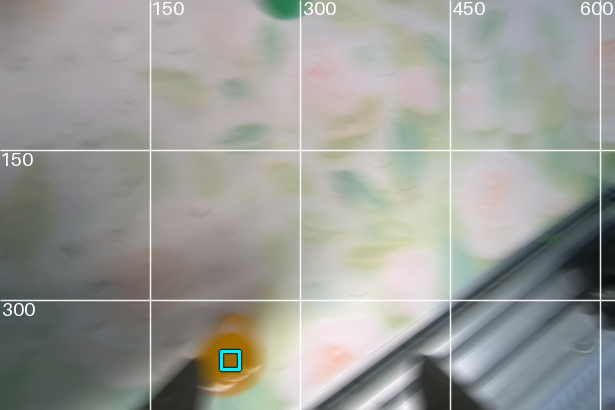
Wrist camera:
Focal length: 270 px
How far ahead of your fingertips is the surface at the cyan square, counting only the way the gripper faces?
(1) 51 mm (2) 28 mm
2
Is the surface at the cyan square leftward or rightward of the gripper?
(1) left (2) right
1
